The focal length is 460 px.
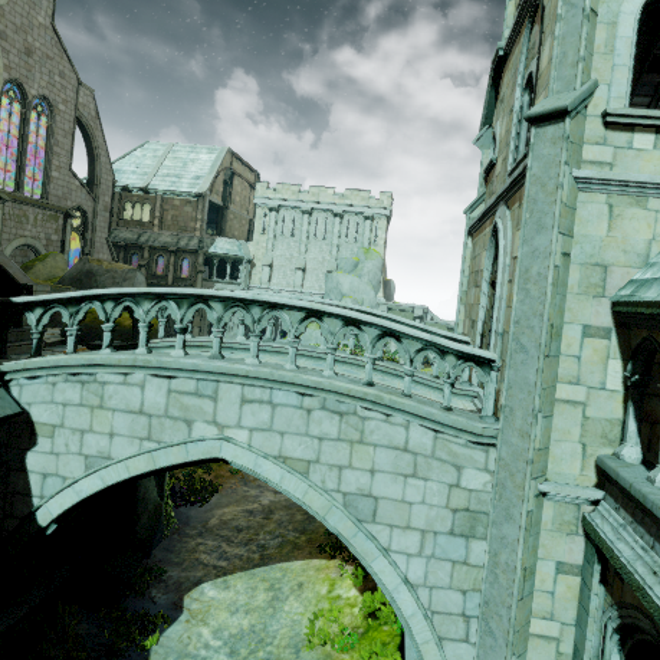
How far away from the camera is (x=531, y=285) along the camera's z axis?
6595mm

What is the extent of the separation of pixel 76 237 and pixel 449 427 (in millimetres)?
37657

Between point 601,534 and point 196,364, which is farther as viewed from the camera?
point 196,364

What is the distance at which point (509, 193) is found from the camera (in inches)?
341

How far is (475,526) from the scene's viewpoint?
7500 mm

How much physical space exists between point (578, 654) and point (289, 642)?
6.73m

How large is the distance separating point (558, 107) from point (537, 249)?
79.3 inches

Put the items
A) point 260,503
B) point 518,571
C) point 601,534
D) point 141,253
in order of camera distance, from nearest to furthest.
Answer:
point 601,534
point 518,571
point 260,503
point 141,253

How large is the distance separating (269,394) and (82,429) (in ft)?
11.2

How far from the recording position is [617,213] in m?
6.54

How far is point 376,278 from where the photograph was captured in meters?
44.6

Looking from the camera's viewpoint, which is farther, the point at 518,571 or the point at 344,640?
the point at 344,640

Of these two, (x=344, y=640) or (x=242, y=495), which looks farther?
(x=242, y=495)

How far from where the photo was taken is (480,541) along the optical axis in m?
7.50

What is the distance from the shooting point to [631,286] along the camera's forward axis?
6.29 metres

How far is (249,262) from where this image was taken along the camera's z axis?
46.6m

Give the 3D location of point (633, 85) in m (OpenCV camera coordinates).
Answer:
(6.73, -5.41, 9.37)

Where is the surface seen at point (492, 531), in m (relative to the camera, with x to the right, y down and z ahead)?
(2.51, 3.06, 7.09)

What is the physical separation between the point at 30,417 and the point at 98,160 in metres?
34.3

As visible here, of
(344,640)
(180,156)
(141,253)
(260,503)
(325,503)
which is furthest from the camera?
(180,156)

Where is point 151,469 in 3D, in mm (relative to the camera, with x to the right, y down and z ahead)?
(-3017, 2360, 8329)

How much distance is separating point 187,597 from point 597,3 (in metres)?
15.4

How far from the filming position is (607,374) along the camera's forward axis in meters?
6.74
